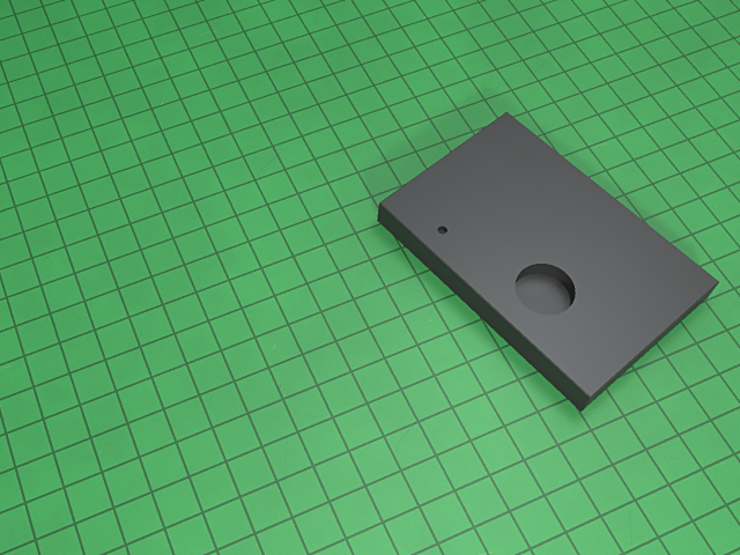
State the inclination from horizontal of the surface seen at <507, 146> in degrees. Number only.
0

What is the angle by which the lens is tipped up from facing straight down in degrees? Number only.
31

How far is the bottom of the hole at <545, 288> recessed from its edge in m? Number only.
0.009

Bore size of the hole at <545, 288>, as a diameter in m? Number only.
0.026

